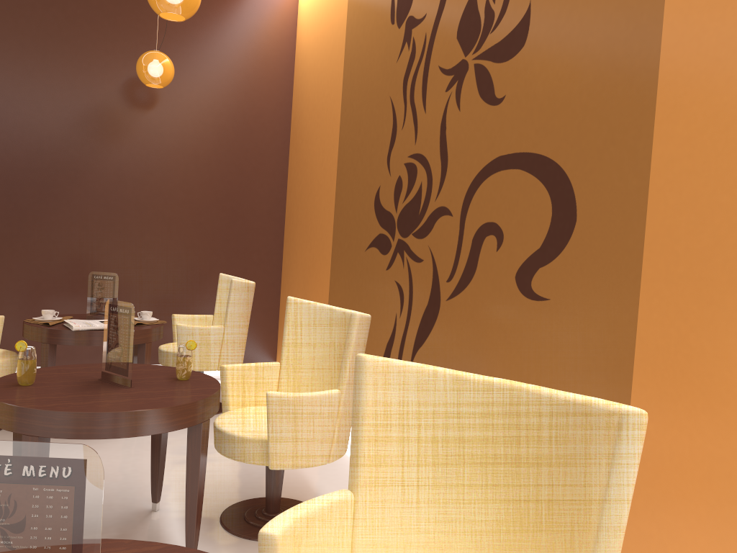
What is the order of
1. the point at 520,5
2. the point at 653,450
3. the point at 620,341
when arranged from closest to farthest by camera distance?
the point at 653,450 → the point at 620,341 → the point at 520,5

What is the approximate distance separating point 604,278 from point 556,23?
103 centimetres

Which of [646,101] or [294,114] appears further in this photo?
[294,114]

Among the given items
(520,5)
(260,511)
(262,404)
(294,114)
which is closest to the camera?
(520,5)

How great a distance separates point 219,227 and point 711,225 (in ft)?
16.0

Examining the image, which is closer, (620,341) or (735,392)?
(735,392)

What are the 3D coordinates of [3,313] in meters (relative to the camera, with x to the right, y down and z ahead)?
(-3.04, 0.31, 5.31)

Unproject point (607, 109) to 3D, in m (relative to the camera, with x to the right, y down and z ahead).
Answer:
(0.81, -0.57, 2.17)

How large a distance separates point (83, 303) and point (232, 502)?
10.4ft

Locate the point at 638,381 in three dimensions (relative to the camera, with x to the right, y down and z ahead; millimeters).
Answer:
(841, 327, 1991)

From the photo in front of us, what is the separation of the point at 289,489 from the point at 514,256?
5.68 feet

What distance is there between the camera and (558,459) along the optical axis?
1.45 metres

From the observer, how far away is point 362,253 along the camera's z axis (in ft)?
14.0

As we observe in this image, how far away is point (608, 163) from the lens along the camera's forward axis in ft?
7.08

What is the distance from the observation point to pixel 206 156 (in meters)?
5.95

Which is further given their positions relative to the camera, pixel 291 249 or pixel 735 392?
pixel 291 249

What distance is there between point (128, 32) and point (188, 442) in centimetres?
443

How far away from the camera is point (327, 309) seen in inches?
128

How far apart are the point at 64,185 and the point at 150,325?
1.95 metres

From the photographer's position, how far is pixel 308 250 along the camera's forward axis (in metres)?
5.47

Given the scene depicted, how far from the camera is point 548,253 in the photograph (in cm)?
243

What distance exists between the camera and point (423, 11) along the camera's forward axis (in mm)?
3561

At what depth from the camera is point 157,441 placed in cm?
296
